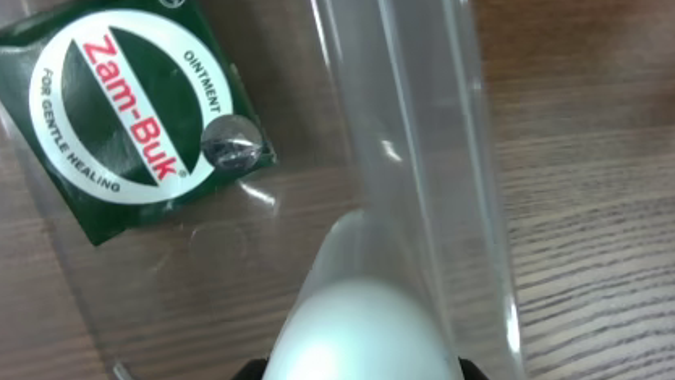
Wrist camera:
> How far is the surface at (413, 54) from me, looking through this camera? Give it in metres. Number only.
0.198
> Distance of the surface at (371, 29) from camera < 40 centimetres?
yes
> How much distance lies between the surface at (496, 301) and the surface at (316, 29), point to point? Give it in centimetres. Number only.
13.3
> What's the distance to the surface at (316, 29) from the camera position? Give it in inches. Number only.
7.5
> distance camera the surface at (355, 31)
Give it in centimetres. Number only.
19.3
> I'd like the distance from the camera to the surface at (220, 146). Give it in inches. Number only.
6.4
